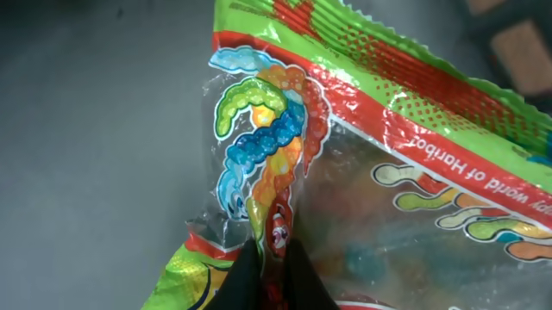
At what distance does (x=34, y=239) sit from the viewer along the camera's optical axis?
124mm

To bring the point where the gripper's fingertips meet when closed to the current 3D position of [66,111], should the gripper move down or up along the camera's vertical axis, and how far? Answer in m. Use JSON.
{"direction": "up", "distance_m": 0.054}

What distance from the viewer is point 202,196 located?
0.135m

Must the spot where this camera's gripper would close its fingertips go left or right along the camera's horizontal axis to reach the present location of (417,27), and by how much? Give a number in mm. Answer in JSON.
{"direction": "right", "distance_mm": 77}

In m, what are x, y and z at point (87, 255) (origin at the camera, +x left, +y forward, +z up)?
(0.087, 0.127, -0.046)

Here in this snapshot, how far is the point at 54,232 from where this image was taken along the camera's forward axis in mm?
125

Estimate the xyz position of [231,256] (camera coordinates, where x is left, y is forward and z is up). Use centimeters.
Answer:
(1.7, 10.4, -3.8)

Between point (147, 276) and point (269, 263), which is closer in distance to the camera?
point (269, 263)

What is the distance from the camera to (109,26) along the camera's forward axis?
12.8cm

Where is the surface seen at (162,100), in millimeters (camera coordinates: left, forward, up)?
(54, 132, 26)

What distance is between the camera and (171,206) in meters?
0.133

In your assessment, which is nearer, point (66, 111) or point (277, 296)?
point (277, 296)

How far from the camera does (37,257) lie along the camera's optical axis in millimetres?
124

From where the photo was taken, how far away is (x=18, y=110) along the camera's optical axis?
12.3cm

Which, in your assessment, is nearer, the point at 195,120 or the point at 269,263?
the point at 269,263

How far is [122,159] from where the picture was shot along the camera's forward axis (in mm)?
129

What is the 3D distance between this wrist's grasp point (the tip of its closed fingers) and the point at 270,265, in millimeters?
11

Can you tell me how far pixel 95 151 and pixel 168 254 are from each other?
5.8 centimetres

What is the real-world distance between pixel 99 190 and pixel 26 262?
1.72 inches

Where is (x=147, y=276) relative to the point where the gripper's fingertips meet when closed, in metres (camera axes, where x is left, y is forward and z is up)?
(0.060, 0.035, -0.023)

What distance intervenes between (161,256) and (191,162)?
4.6 centimetres

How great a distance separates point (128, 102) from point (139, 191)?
0.137 ft

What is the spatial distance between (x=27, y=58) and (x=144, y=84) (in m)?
0.050

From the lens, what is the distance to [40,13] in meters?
0.124

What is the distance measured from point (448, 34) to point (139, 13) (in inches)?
6.34
